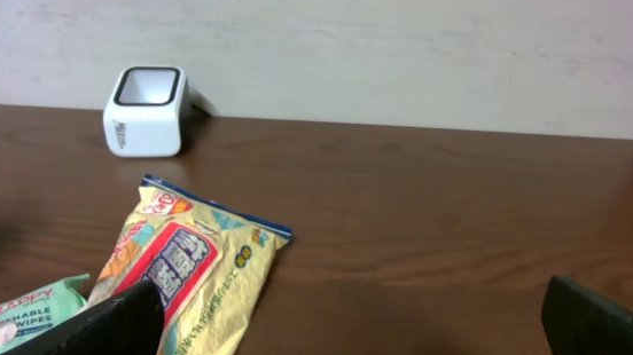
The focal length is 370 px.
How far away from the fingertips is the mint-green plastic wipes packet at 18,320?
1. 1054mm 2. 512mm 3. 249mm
3
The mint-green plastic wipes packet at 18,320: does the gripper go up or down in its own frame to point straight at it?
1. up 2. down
2
